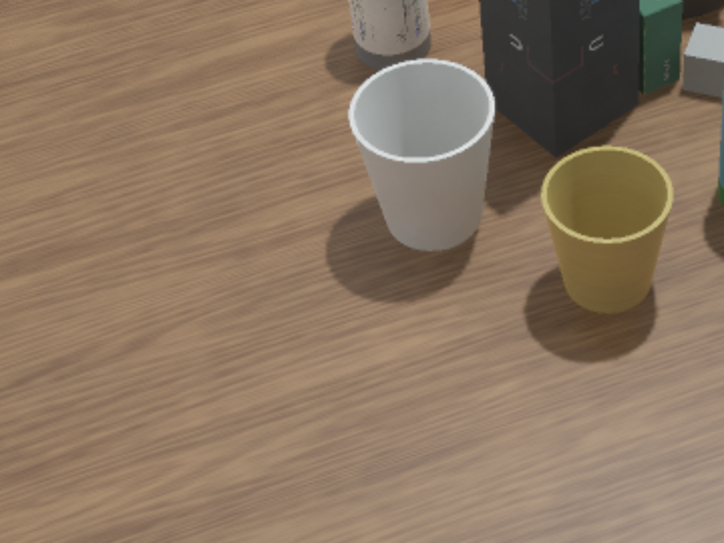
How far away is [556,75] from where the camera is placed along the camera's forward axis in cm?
103.8

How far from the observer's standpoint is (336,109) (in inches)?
45.05

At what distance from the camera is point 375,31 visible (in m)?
1.137

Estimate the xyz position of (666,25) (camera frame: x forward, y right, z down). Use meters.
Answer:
(1.082, 0.197, -0.159)

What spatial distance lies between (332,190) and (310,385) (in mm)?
154

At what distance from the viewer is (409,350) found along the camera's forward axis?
1006 millimetres

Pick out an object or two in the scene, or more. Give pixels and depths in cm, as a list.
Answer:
- block [706, 61]: 109.3 cm

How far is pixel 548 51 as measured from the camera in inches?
40.34

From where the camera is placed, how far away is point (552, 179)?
3.214ft

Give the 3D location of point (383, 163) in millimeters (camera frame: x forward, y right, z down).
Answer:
(988, 12, -63)

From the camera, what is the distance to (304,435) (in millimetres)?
976

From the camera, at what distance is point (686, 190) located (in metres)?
1.063
